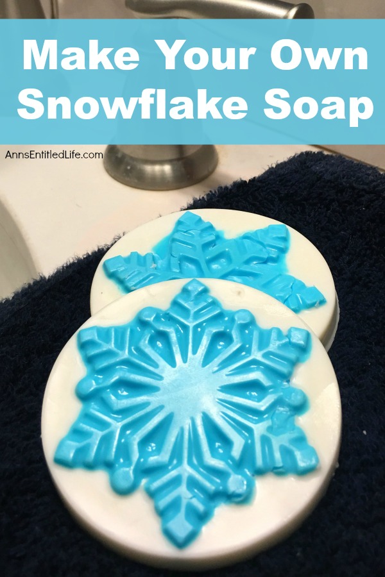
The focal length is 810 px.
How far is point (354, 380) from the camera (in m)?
0.22
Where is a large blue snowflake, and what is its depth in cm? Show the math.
Pixel: (189, 408)
Edge pixels: (58, 445), (301, 391)
Apparent span = sqrt((301 - 58)**2 + (445 - 391)**2) = 249 px
Actual span ~ 6.0 cm
Distance = focal length * actual span / apparent span = 810 * 6.0 / 249 = 19.5 cm
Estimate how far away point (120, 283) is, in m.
0.23
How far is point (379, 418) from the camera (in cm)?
21.1
